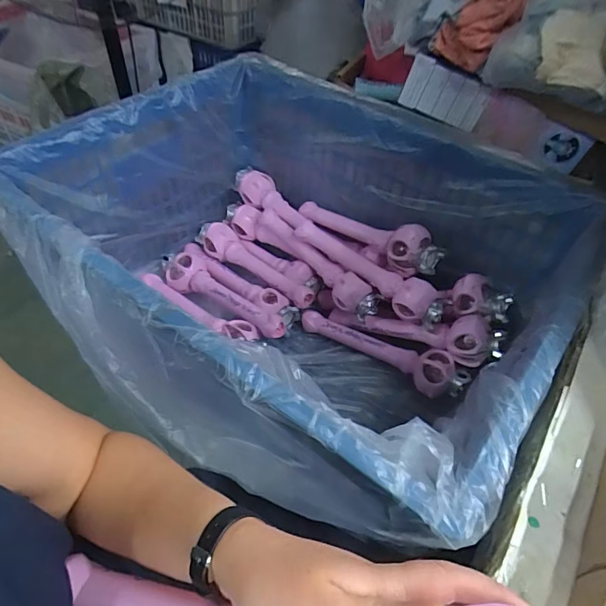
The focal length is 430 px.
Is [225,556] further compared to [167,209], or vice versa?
[167,209]

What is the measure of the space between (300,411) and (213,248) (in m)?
0.717

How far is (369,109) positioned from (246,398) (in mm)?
631

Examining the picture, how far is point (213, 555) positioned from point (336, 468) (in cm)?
22.6

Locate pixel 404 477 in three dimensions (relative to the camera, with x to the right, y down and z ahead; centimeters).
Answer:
(8.8, 15.3, 37.7)

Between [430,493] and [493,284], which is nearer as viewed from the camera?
[430,493]

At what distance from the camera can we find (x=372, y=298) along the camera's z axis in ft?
2.981

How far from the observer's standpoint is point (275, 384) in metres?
0.431

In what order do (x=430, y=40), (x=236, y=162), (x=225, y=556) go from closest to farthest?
(x=225, y=556)
(x=430, y=40)
(x=236, y=162)

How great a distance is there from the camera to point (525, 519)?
382 millimetres

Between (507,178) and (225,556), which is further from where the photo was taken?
(507,178)

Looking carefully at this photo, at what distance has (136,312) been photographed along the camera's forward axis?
486 millimetres

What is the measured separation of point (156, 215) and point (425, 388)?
2.189 feet

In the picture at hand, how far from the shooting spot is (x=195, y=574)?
22.8 centimetres

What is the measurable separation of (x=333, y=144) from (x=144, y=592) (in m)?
0.836

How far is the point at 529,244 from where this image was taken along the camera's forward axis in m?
0.803

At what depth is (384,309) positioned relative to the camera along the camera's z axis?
95.6cm

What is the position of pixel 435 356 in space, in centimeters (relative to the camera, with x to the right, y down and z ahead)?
(26.6, 10.8, 87.7)

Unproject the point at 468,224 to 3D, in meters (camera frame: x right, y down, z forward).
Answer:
(0.317, -0.150, 0.844)

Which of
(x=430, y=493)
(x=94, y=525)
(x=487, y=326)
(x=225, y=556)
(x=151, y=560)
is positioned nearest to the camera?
(x=225, y=556)

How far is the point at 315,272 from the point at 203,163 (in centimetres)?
35.5

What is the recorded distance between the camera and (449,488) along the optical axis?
373 millimetres

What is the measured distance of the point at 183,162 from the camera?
0.929 m
